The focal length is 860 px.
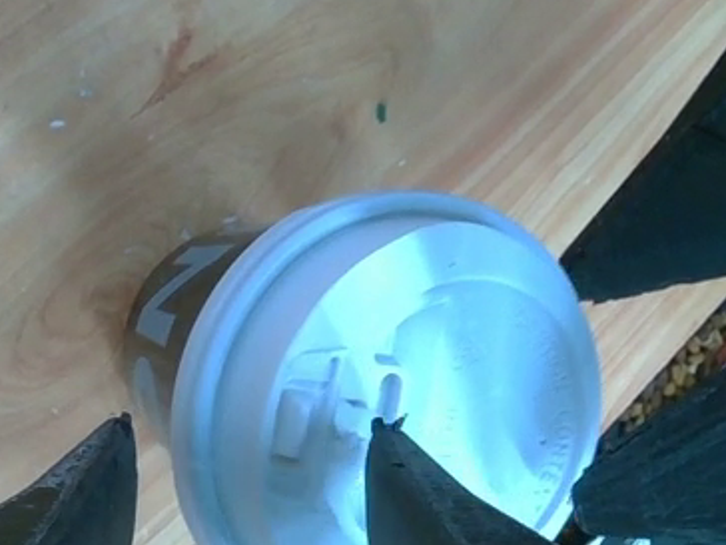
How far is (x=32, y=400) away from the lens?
22.1cm

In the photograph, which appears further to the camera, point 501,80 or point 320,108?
point 501,80

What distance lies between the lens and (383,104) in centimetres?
27.0

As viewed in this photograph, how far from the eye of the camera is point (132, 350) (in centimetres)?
21.6

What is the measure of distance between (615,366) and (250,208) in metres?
0.16

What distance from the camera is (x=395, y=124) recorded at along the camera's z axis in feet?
0.90

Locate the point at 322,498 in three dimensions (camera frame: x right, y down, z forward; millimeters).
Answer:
(-7, 39, 146)

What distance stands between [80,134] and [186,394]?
106mm

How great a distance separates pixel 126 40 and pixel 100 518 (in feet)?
0.51

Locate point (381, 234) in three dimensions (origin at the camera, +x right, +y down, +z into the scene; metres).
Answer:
(0.003, -0.006, 0.152)

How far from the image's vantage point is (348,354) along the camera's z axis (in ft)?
0.48

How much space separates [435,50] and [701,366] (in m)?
0.20

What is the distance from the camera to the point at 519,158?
301 mm

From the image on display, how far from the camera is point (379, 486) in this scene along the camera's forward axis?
127 mm

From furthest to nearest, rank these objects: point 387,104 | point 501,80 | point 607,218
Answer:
point 501,80
point 387,104
point 607,218

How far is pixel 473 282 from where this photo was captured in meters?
0.16

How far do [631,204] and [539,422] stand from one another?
0.173 ft

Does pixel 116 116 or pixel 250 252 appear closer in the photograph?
pixel 250 252

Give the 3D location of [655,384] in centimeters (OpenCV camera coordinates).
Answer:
(12.0, 4.7, 37.3)

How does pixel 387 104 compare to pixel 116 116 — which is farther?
pixel 387 104

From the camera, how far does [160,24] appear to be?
23.0 centimetres

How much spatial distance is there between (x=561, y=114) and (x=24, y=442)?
0.20 meters

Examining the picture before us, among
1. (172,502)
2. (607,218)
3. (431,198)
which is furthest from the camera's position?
(172,502)
